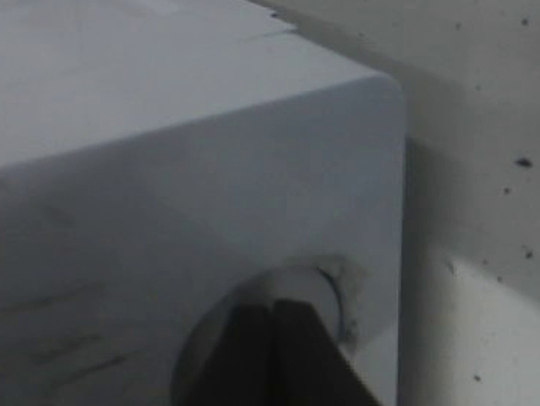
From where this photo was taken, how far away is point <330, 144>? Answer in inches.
Around 4.5 in.
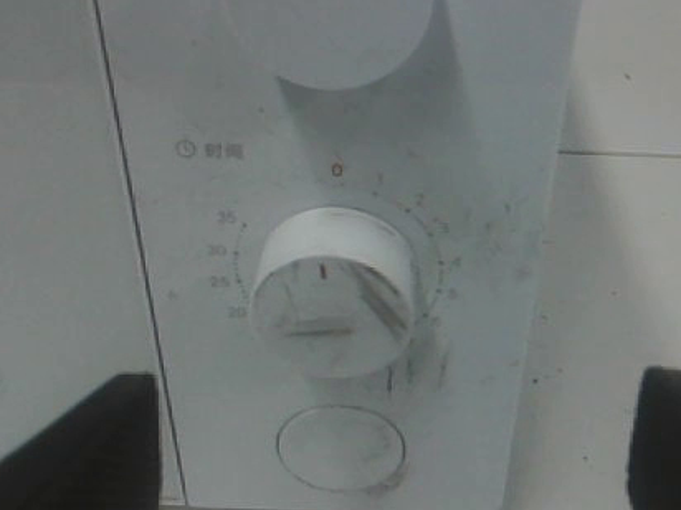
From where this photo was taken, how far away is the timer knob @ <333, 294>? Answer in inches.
Around 7.1 in.
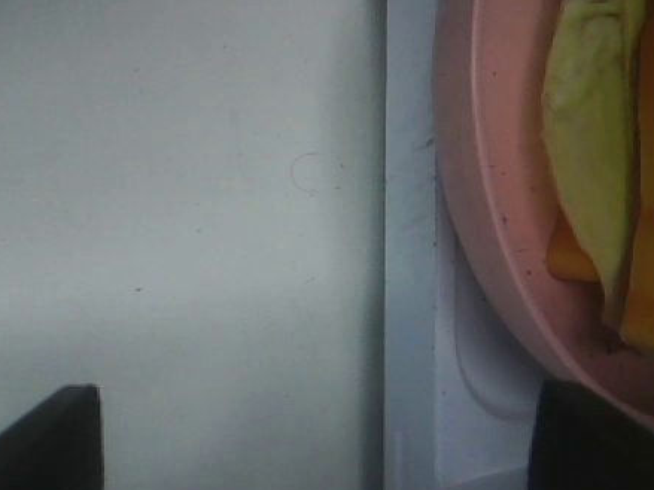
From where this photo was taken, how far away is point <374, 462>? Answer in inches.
Around 11.1 in.
